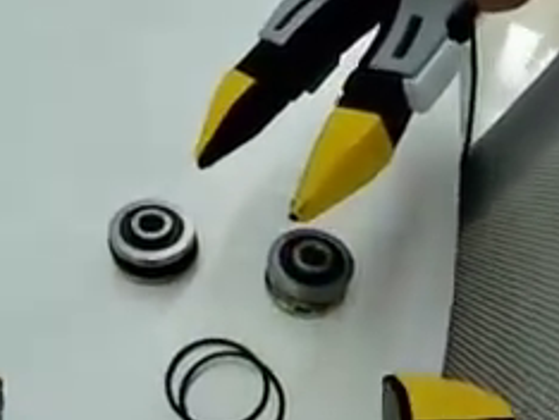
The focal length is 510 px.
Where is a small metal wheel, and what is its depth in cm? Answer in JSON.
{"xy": [154, 244], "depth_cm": 23.6}
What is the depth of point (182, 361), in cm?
20.8
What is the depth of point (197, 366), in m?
0.203
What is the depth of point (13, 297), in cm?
22.6
